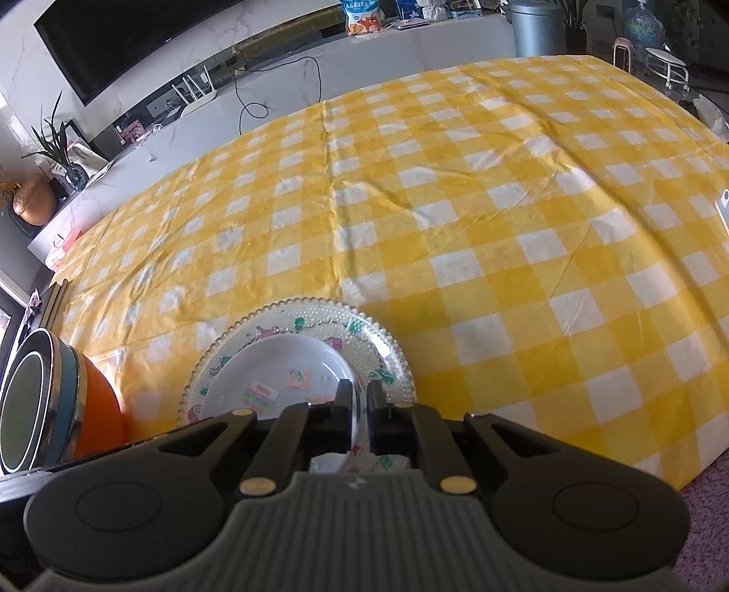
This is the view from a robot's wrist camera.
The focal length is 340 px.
Prompt: how far away is the spot at (283,89) from the camera in this shot
(in inches) Number only.
Response: 49.2

Prompt: How far back from the lens is the spot at (88,135)? (in inches) Number only.
Response: 52.6

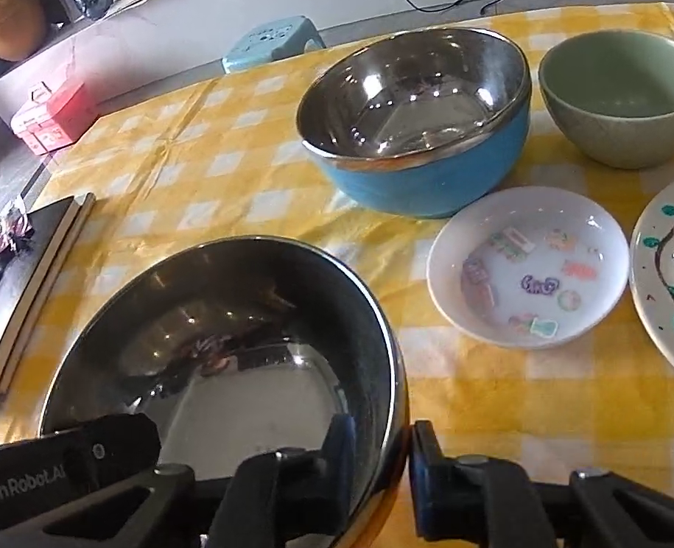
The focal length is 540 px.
Prompt: how far away is the spot at (46,284) from the camera in this shot
(in inches) Number only.
Response: 16.4

Prompt: How far back from the lens is the spot at (156,539)? (in inches) Number only.
Response: 2.7

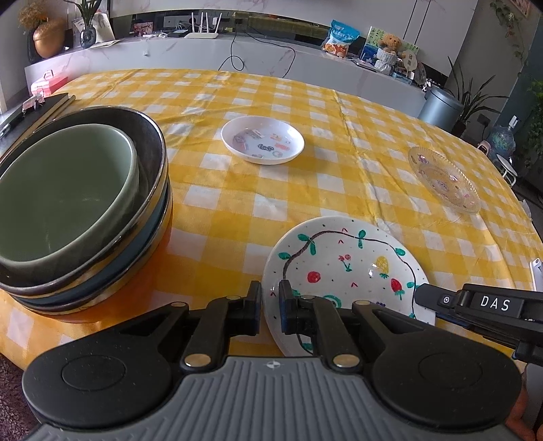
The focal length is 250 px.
Prompt: how far away is the spot at (198,102) from the camera in this shot
(in inches) Number only.
Response: 13.8

Prompt: How far back from the lens is the spot at (270,205)? (in inches) Number only.
Response: 9.1

